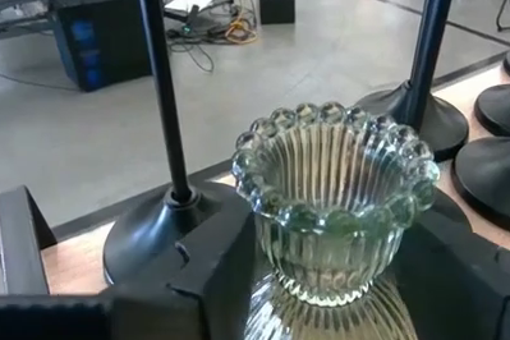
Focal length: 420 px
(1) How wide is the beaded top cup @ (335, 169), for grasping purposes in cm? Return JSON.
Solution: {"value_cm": 4.4}
